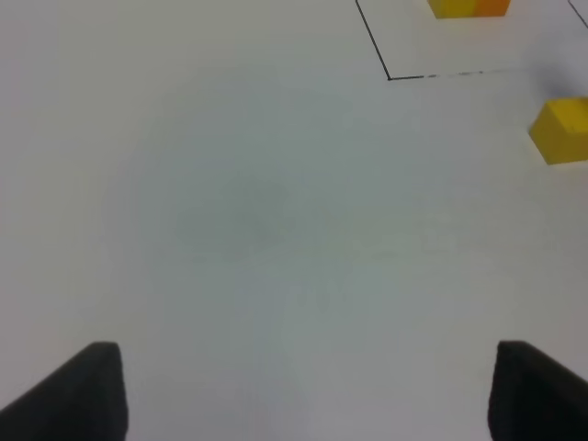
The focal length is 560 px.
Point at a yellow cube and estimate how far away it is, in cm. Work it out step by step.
Position in the image: (558, 132)
Opposite edges: (558, 99), (558, 163)
Size in the image = 163 - 99 = 64 px
Real size ≈ 5.0 cm
Distance from the camera = focal length * real size / size in the image = 560 * 5.0 / 64 = 43.8 cm
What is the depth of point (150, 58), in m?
0.516
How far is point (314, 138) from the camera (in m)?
0.461
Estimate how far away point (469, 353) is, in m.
0.356
